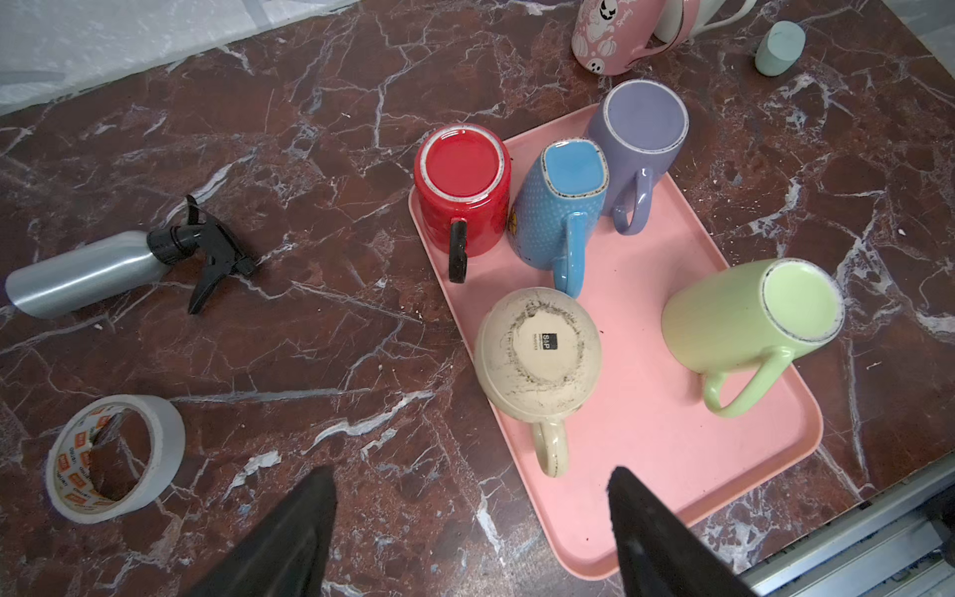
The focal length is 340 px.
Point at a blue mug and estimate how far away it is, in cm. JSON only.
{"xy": [558, 204], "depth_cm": 25.5}
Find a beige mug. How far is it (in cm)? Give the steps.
Location: (538, 357)
Opposite edges: (474, 356), (590, 395)
Size in pixels = √((590 - 474)² + (395 - 356)²) = 122 px
Real size ≈ 8.7 cm
Depth = focal length · real size / size in pixels = 340 · 8.7 / 122 = 24.2 cm
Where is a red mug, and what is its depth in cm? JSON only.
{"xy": [462, 162], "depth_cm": 28.0}
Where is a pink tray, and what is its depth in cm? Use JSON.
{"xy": [644, 426], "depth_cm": 30.7}
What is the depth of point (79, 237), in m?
0.357
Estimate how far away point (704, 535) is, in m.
0.288
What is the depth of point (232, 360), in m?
0.324
